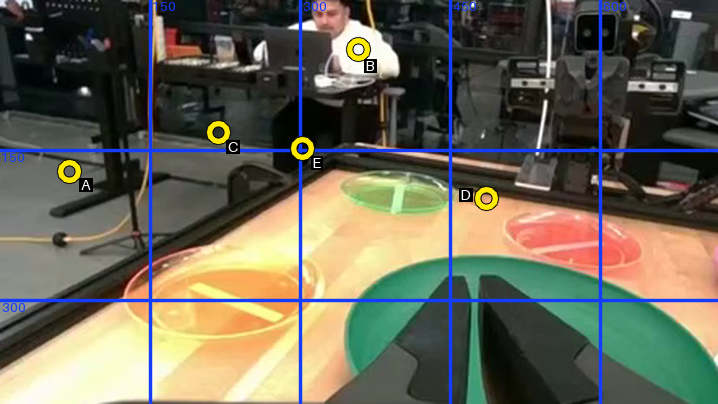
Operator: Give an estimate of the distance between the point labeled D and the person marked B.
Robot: 196cm
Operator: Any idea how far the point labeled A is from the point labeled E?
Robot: 167cm
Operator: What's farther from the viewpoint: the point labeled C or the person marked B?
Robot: the point labeled C
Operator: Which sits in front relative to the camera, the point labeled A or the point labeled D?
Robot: the point labeled D
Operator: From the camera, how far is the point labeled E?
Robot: 275cm
